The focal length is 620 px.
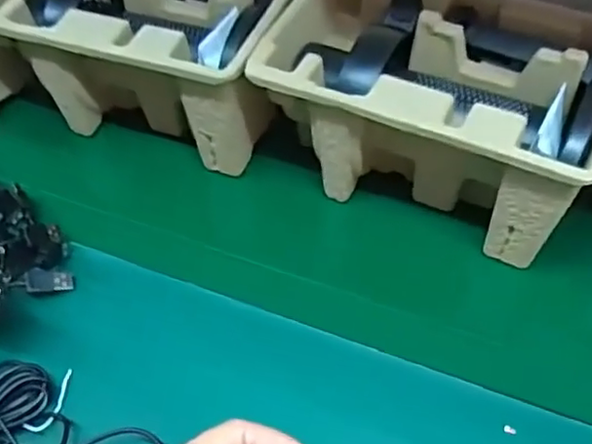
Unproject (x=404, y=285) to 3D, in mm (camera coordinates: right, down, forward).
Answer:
(85, 51, 486)

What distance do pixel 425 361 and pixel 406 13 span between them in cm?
25.4

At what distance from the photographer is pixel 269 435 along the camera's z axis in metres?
0.281

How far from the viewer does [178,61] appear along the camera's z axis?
423 millimetres

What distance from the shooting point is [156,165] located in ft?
1.764

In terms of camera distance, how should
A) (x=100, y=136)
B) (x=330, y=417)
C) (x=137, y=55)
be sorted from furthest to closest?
(x=100, y=136), (x=137, y=55), (x=330, y=417)

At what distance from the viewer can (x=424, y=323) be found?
18.82 inches

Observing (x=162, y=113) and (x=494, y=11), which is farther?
(x=162, y=113)

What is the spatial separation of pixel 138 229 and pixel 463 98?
0.957ft

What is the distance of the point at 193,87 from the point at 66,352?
0.642ft

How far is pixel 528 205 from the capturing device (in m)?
0.387

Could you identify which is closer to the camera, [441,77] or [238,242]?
[441,77]

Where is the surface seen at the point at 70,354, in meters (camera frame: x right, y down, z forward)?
(-0.148, 0.087, 0.397)

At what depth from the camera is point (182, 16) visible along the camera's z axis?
50.5 cm

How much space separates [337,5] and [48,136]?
278 millimetres

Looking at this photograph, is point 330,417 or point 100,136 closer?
point 330,417

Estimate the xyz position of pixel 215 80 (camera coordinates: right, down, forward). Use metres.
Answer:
(-0.053, -0.090, 0.417)

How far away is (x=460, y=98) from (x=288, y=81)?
0.430 ft

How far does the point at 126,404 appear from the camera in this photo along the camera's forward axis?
0.376 meters

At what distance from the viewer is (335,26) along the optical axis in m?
0.489

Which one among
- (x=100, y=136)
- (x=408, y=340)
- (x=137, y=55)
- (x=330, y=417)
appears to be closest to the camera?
(x=330, y=417)

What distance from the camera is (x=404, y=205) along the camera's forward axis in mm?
488

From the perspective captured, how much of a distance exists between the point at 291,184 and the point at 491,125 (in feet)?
0.600
